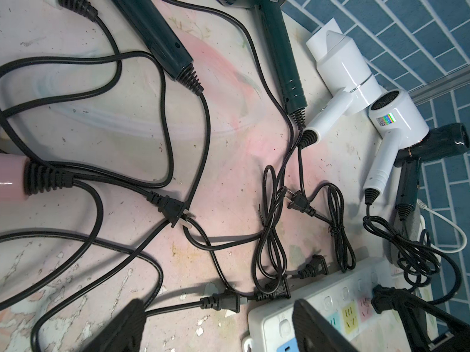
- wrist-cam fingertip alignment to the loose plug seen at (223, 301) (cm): right: 0.4 / down: 10.2
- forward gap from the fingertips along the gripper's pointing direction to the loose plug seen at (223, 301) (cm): 7.1
